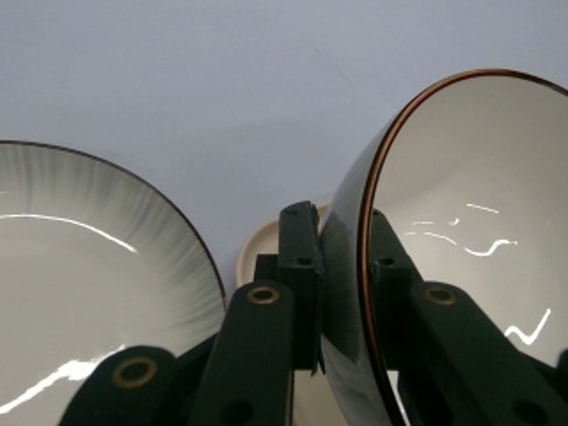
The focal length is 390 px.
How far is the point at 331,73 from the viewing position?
11.67 inches

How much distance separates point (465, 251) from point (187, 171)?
154 mm

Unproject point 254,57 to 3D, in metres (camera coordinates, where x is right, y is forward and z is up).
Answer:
(-0.022, 0.283, 0.114)

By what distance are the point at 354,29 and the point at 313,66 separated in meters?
0.071

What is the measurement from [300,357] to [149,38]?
0.262m

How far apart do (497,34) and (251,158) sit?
325mm

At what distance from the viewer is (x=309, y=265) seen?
0.224ft

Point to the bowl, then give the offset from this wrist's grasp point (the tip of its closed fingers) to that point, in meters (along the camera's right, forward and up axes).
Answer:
[515, 205], offset (0.061, 0.006, 0.010)

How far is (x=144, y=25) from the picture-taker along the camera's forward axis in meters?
0.270

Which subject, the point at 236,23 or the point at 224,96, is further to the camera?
the point at 236,23

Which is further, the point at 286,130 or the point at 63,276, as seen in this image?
the point at 286,130

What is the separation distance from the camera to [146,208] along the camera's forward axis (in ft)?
0.591

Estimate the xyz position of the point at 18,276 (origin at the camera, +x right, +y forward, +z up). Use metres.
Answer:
(-0.117, 0.170, -0.028)

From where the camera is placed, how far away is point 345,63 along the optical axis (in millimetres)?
307

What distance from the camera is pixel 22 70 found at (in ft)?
0.747

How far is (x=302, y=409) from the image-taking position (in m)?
0.176

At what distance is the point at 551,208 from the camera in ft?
0.378

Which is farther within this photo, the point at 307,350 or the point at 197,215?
the point at 197,215
